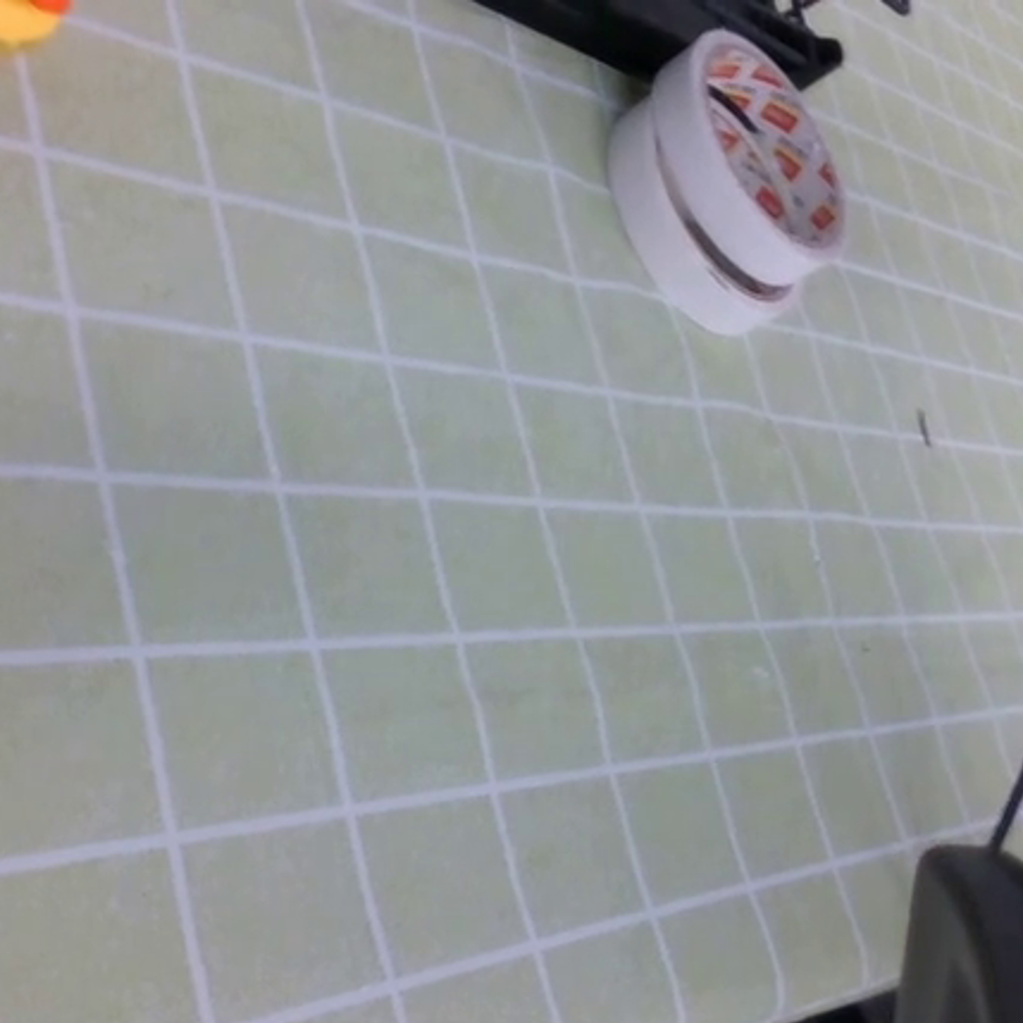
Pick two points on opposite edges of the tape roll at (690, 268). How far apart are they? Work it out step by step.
Physical size ≈ 8.2 cm
Edges: (611, 144), (757, 323)
Size in pixels = √((757 − 611)² + (323 − 144)²) = 231 px
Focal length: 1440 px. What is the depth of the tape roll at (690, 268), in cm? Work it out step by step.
Distance = focal length × physical size ÷ size in pixels = 1440 × 8.2 ÷ 231 = 51.1 cm
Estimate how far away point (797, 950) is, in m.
0.423
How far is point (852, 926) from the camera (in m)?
0.447
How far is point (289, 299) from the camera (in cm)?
37.2
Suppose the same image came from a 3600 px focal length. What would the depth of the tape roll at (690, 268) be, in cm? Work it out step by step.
Distance = focal length × physical size ÷ size in pixels = 3600 × 8.2 ÷ 231 = 127.8 cm
